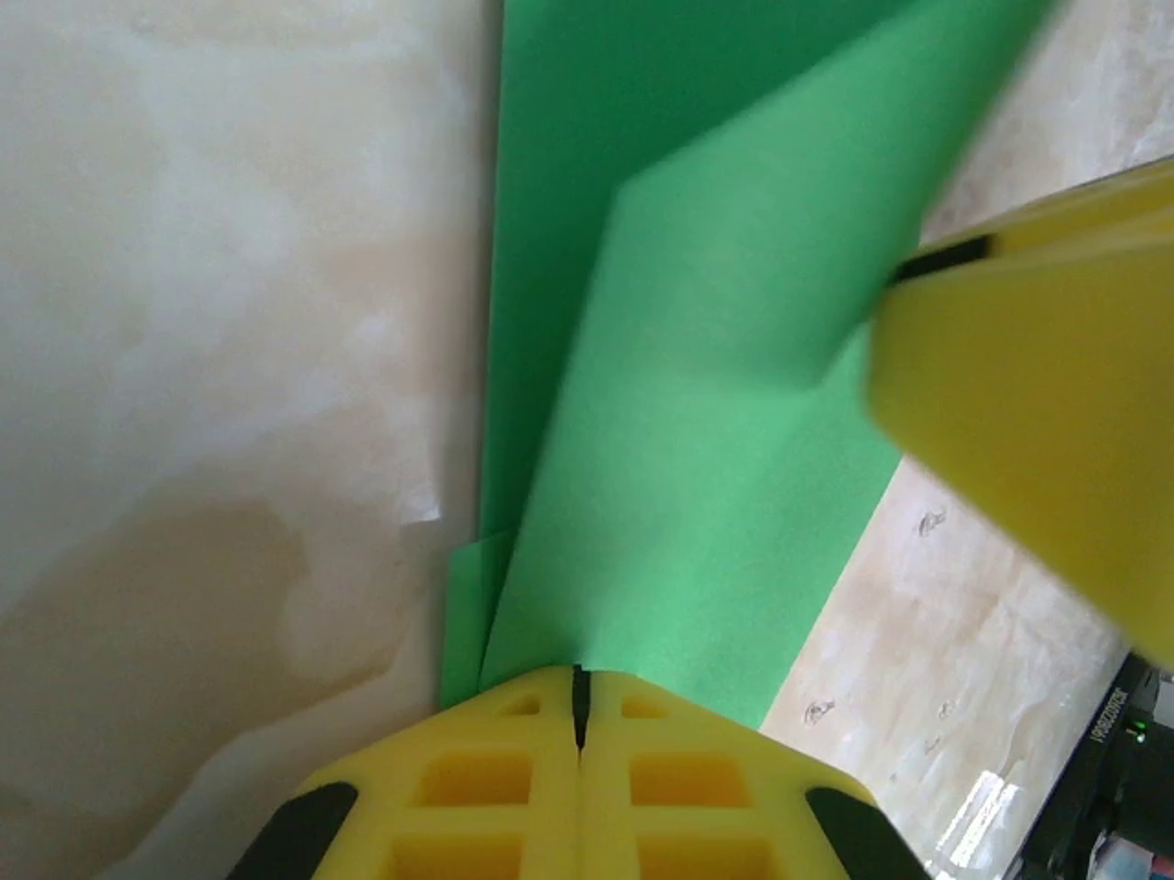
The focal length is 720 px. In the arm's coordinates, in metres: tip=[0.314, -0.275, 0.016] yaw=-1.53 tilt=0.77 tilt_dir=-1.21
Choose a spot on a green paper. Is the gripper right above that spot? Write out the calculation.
Green paper: pixel (716, 472)
Going straight down, the gripper lands at: (563, 698)
Gap right in the image ≈ 0.019 m
Gap up in the image ≈ 0.029 m
Image right, in the arm's axes = (cos(yaw), sin(yaw)) = (cos(-1.53), sin(-1.53)) = (0.041, -0.999)
Image up, in the arm's axes = (-sin(yaw), cos(yaw)) = (0.999, 0.041)
Move = gap right * image right + gap up * image up = 0.019 * (0.041, -0.999) + 0.029 * (0.999, 0.041) = (0.030, -0.018) m
New position = tip + move = (0.314, -0.275) + (0.030, -0.018) = (0.344, -0.293) m
Length of the move = sqrt(0.030^2 + (-0.018)^2) = 0.035 m
Lined up (within 0.02 m)? 0.035 >= 0.02, so no
